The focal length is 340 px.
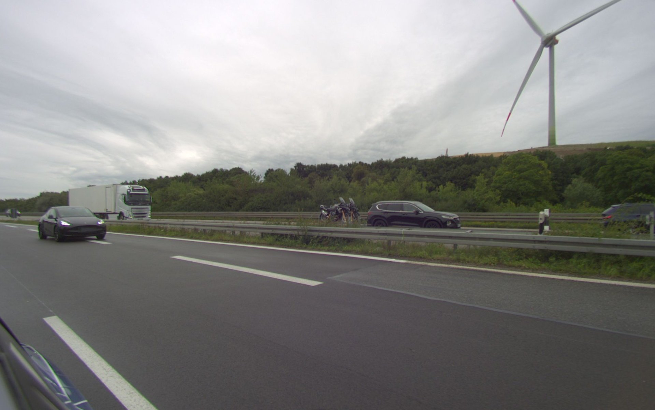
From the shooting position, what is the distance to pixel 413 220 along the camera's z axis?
16.7 metres

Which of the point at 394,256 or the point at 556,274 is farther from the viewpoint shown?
the point at 394,256

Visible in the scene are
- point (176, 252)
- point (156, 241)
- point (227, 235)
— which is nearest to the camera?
point (176, 252)

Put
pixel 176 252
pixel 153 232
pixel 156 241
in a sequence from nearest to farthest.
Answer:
1. pixel 176 252
2. pixel 156 241
3. pixel 153 232

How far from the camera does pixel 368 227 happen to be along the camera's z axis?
11.9 metres

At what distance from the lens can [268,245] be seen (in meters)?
12.7

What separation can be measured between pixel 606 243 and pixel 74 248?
55.1ft

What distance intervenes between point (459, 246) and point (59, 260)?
37.9 ft

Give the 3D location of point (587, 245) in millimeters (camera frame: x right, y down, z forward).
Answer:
(5466, 825, 7017)

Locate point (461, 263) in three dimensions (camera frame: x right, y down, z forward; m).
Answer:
(3.39, 1.40, 8.28)

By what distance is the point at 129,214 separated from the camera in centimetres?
3642

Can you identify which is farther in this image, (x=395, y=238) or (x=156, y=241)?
(x=156, y=241)

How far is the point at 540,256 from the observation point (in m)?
7.75

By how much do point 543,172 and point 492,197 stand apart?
34444 mm

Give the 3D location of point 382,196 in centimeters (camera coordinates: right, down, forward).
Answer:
(548, -67, 3124)

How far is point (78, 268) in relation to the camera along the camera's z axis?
8671 millimetres

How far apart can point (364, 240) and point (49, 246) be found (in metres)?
13.3

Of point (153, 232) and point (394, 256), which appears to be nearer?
point (394, 256)

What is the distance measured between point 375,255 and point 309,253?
2143 mm

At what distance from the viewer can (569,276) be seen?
21.7 ft

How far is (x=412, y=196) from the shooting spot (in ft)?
92.3

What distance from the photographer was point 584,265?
690cm

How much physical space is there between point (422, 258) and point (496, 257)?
69.4 inches
